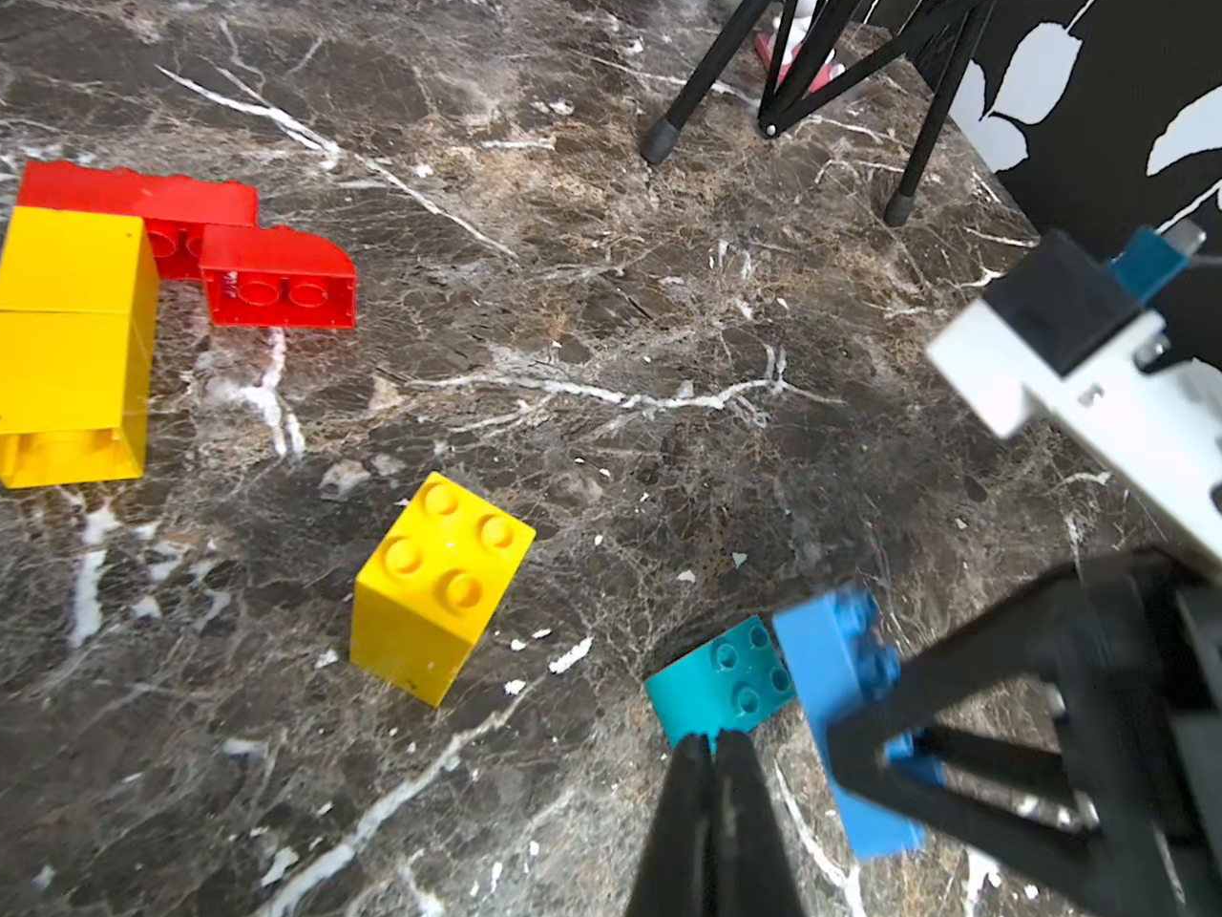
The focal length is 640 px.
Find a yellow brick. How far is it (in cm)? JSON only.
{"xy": [434, 578], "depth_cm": 15.7}
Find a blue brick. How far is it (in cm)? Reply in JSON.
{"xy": [721, 690], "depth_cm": 23.5}
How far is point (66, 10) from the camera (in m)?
0.281
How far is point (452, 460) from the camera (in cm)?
25.6
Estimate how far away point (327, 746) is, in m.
0.194
